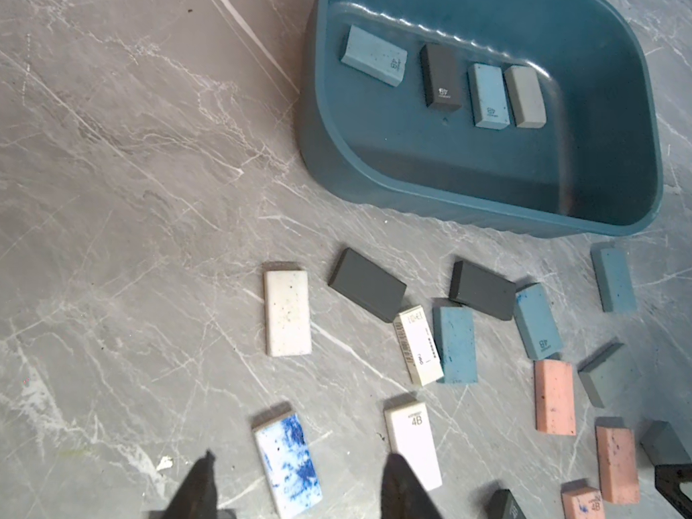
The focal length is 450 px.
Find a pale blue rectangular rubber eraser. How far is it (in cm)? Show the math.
Position in the image: (485, 76)
Edges: (485, 64), (492, 128)
Apparent span = √((492 − 485)² + (128 − 64)²) = 64 px
True span ≈ 4.8 cm
Distance from the camera = focal length × true span / apparent span = 450 × 4.8 / 64 = 33.8 cm
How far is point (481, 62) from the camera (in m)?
0.35
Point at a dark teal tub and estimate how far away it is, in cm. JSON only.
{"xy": [569, 177], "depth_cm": 34.9}
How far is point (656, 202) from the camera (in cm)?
28.6
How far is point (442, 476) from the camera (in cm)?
27.2
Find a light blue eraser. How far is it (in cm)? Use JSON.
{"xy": [619, 300], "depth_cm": 33.6}
